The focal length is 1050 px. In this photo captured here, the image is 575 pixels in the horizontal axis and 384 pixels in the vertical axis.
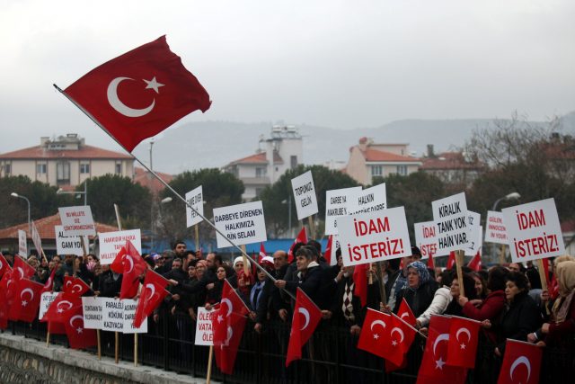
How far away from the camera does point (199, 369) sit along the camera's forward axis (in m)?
13.9

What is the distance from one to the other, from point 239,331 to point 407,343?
140 inches

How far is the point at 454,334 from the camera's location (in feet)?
30.1

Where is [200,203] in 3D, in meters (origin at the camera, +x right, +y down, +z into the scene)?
(-1.41, 0.19, 17.16)

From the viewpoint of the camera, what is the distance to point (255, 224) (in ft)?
46.8

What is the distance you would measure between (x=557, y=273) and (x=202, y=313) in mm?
5901

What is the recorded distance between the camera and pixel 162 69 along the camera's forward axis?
13297mm

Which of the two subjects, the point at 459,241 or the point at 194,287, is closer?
the point at 459,241

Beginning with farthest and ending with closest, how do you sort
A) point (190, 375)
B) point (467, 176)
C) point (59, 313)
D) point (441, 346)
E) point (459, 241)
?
point (467, 176)
point (59, 313)
point (190, 375)
point (459, 241)
point (441, 346)

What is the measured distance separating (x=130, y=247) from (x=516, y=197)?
41.7 meters

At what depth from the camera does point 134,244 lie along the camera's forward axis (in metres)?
15.8

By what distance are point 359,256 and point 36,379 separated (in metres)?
10.5

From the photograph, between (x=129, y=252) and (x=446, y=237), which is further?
(x=129, y=252)

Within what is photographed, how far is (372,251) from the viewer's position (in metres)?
10.3

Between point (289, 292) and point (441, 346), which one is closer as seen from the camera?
point (441, 346)

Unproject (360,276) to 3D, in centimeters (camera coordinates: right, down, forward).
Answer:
(77, 89, 1107)

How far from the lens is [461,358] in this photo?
910 cm

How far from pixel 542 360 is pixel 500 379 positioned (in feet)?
1.23

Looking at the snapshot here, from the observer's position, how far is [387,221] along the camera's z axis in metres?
10.3

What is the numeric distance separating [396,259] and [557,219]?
235 cm

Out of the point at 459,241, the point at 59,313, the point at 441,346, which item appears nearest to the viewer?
the point at 441,346

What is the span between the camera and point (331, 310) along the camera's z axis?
1141cm

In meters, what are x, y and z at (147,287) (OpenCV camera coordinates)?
(-1.93, 1.31, 14.54)
